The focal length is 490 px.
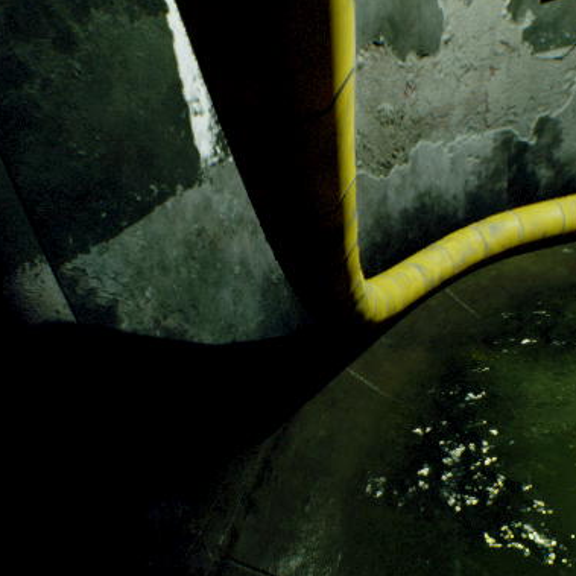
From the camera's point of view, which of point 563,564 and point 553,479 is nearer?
point 563,564

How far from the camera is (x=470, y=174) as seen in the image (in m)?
5.26

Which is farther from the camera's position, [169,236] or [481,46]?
[481,46]

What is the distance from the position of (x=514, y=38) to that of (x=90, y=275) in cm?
460

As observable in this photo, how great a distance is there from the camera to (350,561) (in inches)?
106

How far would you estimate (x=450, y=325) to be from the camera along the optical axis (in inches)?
186

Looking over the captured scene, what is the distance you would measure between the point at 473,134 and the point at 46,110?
14.0ft

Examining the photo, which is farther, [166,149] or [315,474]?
[315,474]

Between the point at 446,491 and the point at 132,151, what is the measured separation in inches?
108

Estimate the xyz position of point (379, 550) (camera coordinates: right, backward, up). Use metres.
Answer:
(0.55, -2.74, -1.60)

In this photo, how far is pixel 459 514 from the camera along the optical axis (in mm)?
2895

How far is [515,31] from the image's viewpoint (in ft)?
15.9

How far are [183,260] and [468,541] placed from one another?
96.3 inches

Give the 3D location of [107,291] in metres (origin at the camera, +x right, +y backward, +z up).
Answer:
(-0.80, -2.18, -0.03)

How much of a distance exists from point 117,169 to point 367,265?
298cm

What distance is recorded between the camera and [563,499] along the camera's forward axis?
2.97m

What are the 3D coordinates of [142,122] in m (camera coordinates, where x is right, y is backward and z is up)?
(-0.70, -2.51, 0.77)

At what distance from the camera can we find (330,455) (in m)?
3.38

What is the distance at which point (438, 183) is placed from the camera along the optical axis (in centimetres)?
512

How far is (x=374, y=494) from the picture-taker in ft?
10.2

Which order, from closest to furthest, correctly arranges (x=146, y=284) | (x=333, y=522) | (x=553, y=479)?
(x=146, y=284), (x=333, y=522), (x=553, y=479)

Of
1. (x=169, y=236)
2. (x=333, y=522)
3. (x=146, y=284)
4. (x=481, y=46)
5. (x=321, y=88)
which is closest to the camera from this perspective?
(x=321, y=88)

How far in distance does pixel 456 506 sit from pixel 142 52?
310 cm
